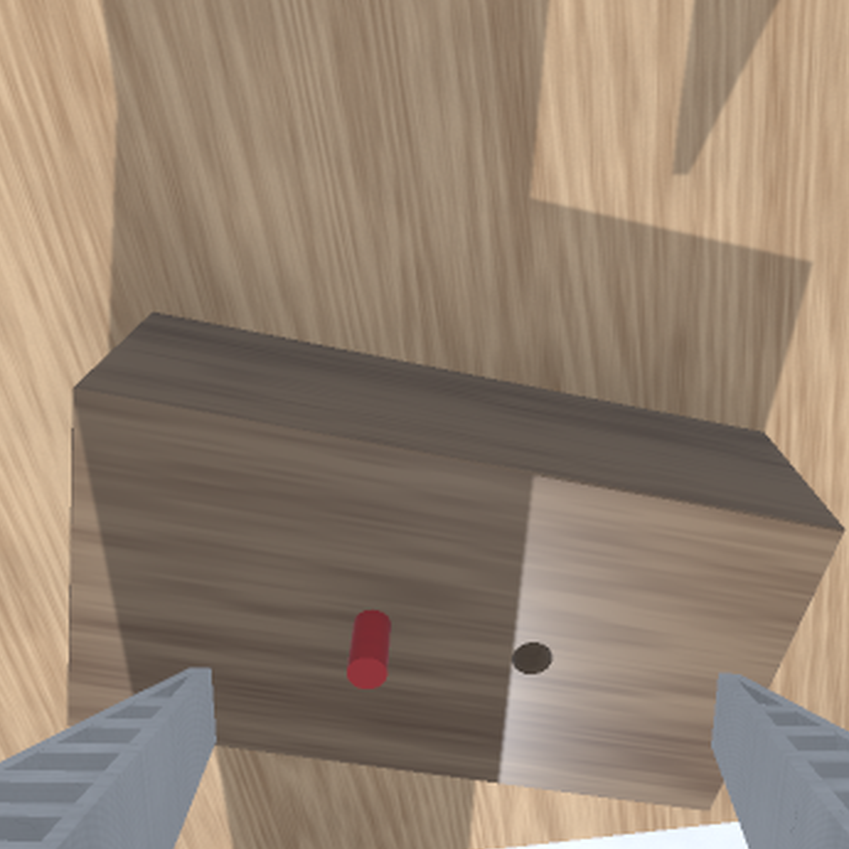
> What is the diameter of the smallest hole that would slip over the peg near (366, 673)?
about 0.9cm
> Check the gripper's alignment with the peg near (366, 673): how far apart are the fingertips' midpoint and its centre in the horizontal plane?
about 2.4cm
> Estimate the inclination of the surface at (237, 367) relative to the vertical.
about 0°
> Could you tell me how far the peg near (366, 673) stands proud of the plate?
about 1.7cm
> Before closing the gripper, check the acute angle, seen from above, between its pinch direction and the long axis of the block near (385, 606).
about 12°
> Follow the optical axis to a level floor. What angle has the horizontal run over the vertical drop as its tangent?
about 24°
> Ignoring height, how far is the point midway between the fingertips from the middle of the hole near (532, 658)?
about 2.9cm
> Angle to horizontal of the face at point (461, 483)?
about 0°
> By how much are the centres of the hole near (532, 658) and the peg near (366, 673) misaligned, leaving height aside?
about 4.0cm
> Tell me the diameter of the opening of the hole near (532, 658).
about 1.0cm
